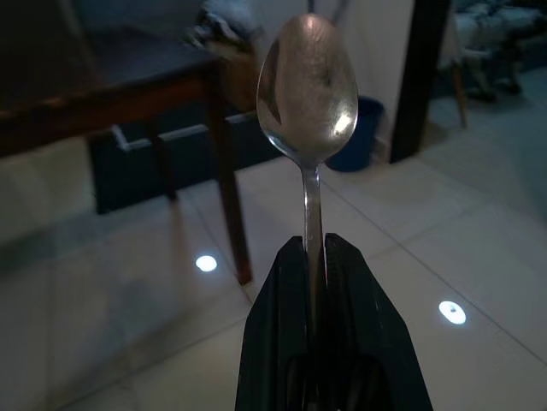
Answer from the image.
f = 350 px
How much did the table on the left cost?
The photo can't show how much the table cost.
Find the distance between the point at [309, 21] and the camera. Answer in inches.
around 5.0 in
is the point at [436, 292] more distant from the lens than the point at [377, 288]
yes
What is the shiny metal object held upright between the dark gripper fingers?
It is a metal spoon.
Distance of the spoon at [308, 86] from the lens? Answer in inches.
around 4.9 in
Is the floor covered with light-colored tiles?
Yes, it is.
